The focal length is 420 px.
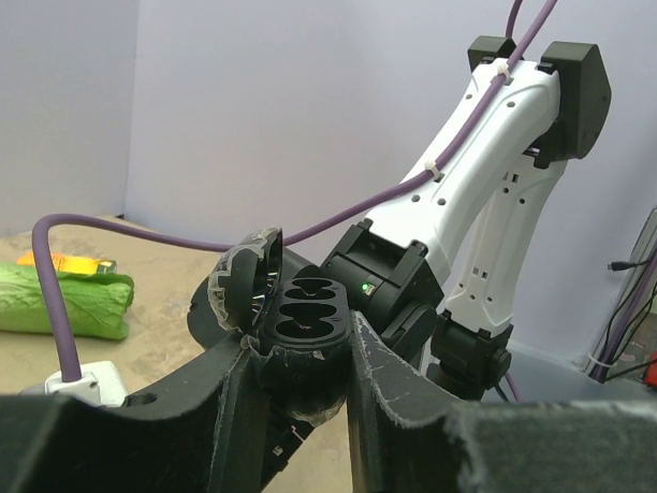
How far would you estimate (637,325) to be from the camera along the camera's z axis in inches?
27.22

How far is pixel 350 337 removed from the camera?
0.112m

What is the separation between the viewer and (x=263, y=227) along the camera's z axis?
2.892ft

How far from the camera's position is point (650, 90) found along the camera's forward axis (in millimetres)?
618

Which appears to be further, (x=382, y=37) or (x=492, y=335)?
(x=382, y=37)

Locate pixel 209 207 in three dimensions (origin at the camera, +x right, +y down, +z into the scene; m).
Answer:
(-0.258, -0.084, 0.912)

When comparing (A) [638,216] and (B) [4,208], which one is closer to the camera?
(A) [638,216]

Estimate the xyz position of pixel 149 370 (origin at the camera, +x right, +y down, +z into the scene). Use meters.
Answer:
(-0.213, 0.147, 0.495)

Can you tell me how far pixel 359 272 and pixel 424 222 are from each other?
56 millimetres

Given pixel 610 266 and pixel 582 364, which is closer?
pixel 610 266

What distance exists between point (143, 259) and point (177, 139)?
287 mm

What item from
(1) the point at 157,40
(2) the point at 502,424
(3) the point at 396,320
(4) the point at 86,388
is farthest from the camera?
(1) the point at 157,40

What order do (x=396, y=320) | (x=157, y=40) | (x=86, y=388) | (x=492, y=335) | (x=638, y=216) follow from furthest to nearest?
(x=157, y=40)
(x=638, y=216)
(x=492, y=335)
(x=396, y=320)
(x=86, y=388)

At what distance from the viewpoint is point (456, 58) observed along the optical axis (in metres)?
0.693

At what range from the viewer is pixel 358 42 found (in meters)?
0.737

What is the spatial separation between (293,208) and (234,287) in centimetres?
75.3

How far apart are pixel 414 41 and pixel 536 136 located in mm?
456

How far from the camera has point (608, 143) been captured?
2.147ft

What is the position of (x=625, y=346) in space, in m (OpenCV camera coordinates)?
(0.509, 0.171, 0.704)

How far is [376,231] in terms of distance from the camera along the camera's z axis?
0.291m

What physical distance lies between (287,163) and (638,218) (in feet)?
2.029

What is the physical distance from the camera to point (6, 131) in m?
0.679
